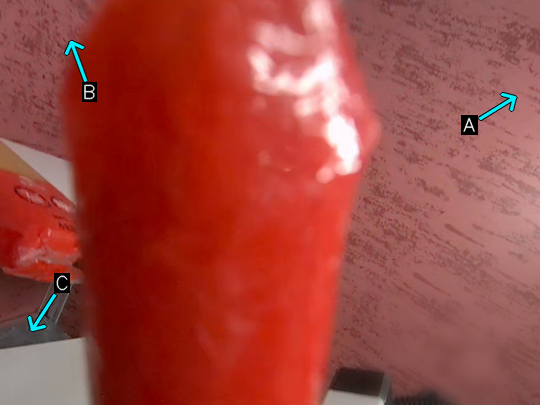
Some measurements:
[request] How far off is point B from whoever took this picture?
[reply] 578 mm.
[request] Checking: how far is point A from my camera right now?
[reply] 718 mm.
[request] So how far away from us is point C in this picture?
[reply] 705 mm.
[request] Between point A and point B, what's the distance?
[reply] 678 mm.
